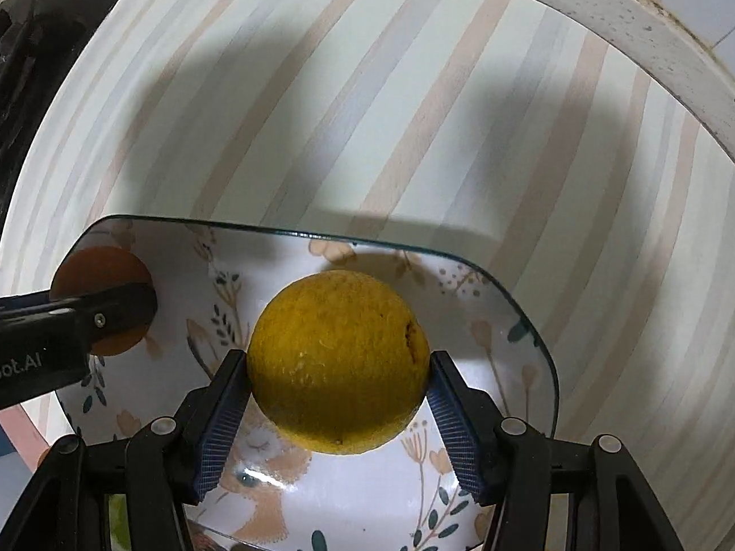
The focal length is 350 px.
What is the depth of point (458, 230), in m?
0.15
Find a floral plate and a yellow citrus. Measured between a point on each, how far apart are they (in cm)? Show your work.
Floral plate: at (368, 516), depth ≈ 14.2 cm
Yellow citrus: at (337, 361), depth ≈ 9.0 cm
Difference across the image ≈ 10.1 cm
Depth difference = 14.2 - 9.0 = 5.2 cm
Straight-line distance = √(difference across the image² + depth difference²) = √(10.1² + 5.2²) = 11.4 cm
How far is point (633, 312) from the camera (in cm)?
12.9
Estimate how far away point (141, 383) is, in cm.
17.2
